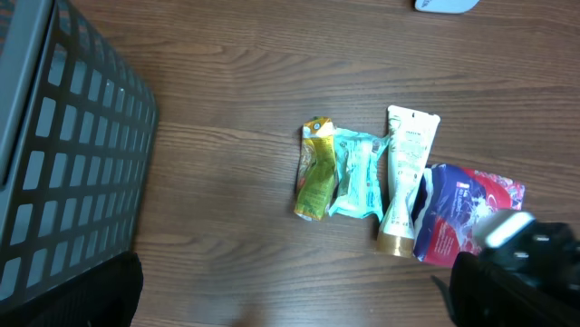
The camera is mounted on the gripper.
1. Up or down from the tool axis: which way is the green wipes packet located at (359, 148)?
down
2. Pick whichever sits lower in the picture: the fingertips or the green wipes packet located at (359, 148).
the fingertips
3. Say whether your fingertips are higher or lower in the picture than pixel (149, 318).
higher
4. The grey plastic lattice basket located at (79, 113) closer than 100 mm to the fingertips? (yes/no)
no
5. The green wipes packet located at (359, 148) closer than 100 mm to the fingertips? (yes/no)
no
